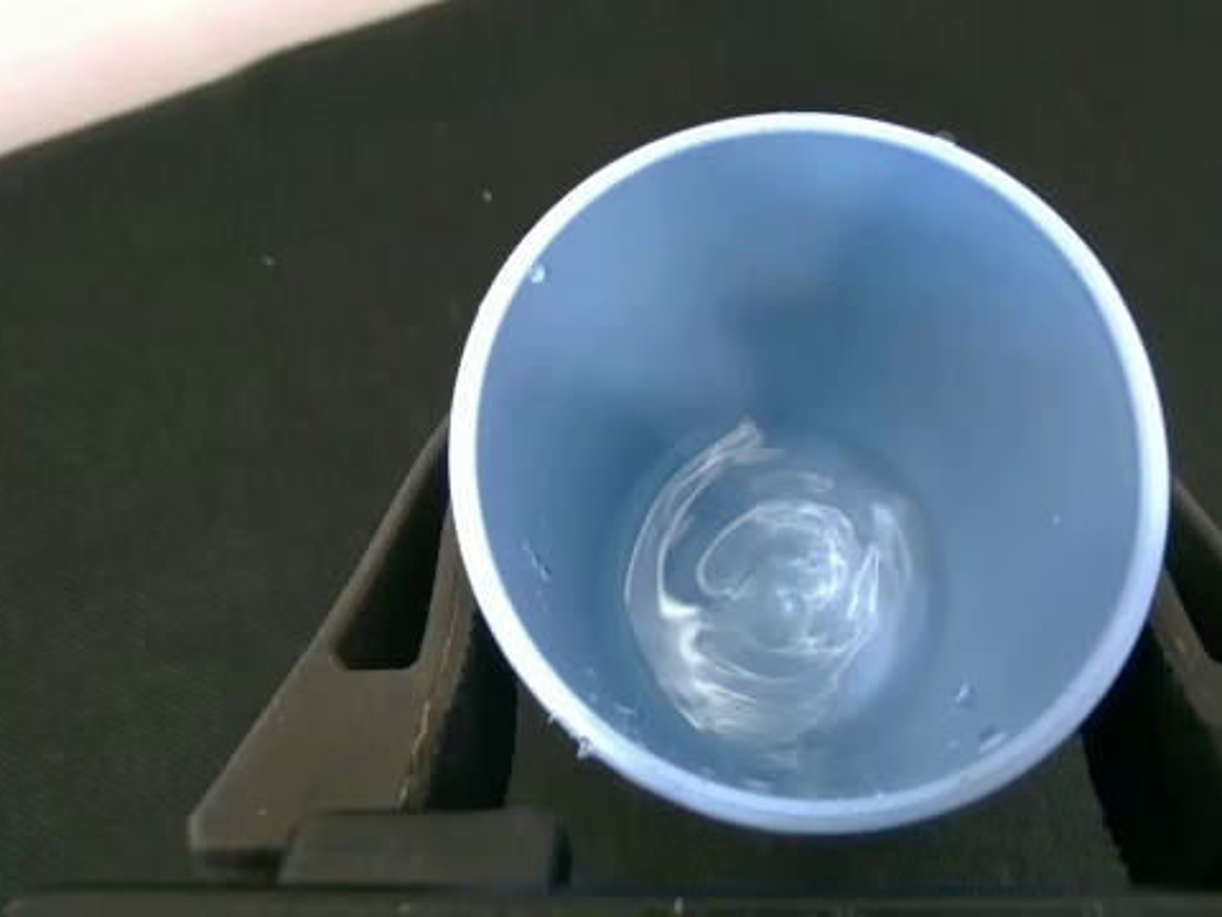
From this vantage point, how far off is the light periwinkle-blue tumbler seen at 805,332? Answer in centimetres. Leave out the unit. 11.4
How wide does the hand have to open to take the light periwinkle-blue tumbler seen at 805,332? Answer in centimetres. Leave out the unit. 6.7
